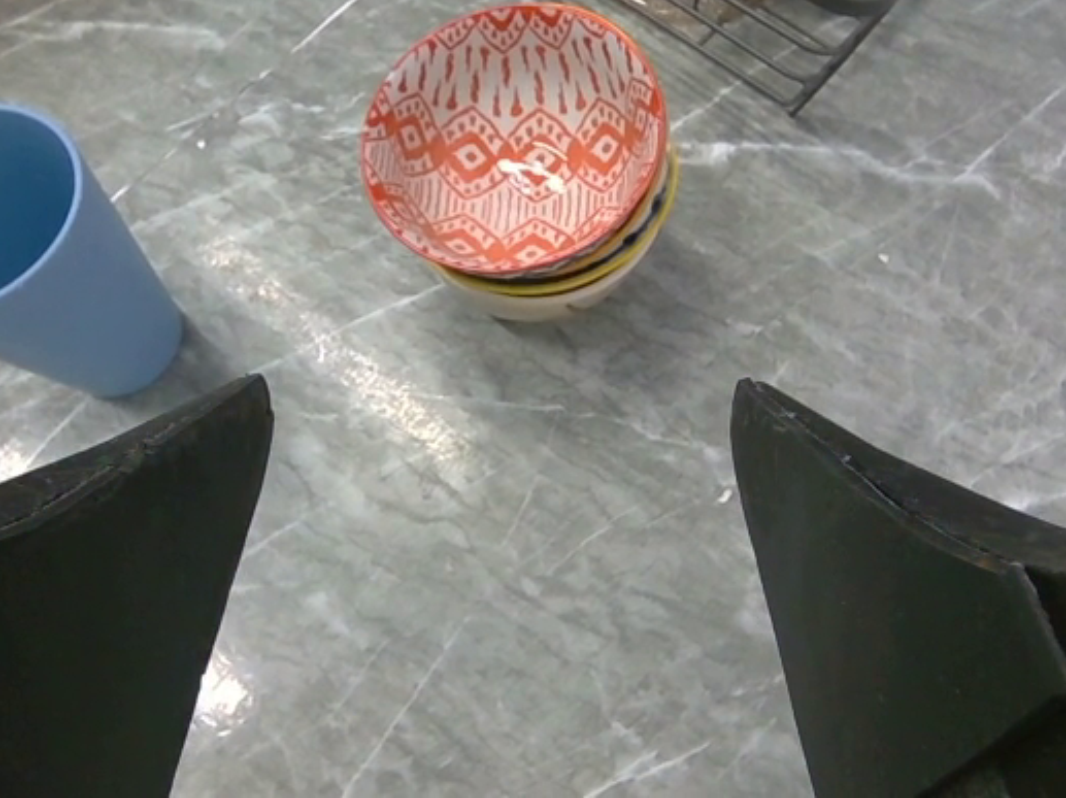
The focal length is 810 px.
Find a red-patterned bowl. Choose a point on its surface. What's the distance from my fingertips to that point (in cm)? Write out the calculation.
Where the fingertips would meet: pixel (495, 399), depth ≈ 14.9 cm
Red-patterned bowl: pixel (516, 133), depth ≈ 35.9 cm
Ahead = object depth − fingertip depth = 35.9 − 14.9 = 21.0 cm
Right of the fingertips ≈ 0.2 cm
Down from the fingertips ≈ -9.2 cm
Straight-line distance = √(ahead² + right² + down²) = √(21.0² + 0.2² + (-9.2)²) = 22.9 cm
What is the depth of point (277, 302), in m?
0.41
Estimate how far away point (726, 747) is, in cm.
32.4
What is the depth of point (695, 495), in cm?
36.6
